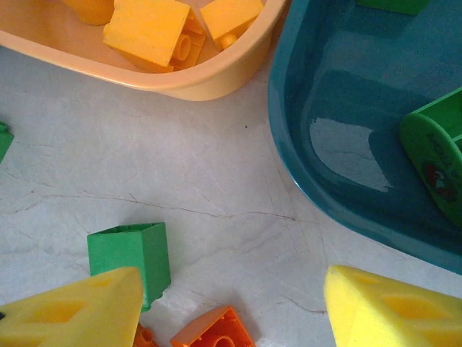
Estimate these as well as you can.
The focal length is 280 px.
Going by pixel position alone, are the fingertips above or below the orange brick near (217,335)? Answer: Above
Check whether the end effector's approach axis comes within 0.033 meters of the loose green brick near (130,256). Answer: No
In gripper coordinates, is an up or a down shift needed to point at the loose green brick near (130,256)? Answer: Down
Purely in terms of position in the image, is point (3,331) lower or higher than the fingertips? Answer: Lower
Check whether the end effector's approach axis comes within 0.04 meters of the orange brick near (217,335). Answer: No
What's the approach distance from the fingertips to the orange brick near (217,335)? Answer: 2.9 centimeters
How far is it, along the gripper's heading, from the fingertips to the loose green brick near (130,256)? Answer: 4.2 centimeters
